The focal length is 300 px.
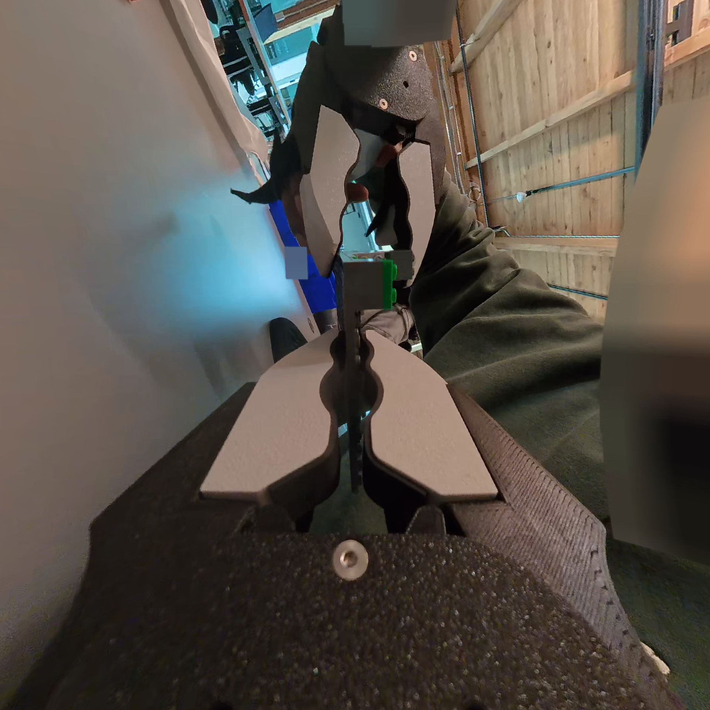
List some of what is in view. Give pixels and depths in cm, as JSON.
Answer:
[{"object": "wooden plank wall", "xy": [557, 134], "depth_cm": 319.7}, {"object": "green brick", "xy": [387, 281], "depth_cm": 9.9}, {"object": "sleeve", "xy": [499, 326], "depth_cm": 32.5}]

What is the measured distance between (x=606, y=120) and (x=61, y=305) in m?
4.019

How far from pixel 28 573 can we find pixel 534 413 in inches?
12.15

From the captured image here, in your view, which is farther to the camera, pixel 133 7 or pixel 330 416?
pixel 133 7

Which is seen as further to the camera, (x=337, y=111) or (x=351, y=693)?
(x=337, y=111)

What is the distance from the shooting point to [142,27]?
0.905 feet

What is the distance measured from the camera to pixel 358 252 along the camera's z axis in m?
0.126

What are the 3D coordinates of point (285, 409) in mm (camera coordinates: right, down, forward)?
(-20, 15, 84)

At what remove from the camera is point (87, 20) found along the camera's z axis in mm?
190

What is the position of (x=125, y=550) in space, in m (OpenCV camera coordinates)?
(-0.041, 0.035, 0.053)

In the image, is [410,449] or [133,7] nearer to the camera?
[410,449]

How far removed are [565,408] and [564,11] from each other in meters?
4.326

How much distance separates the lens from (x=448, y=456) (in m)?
0.072

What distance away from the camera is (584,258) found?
3.379m

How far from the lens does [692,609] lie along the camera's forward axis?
14.5 cm

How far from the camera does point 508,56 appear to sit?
3.511 m

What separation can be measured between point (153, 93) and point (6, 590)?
0.338 m

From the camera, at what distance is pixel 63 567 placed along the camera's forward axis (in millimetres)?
85
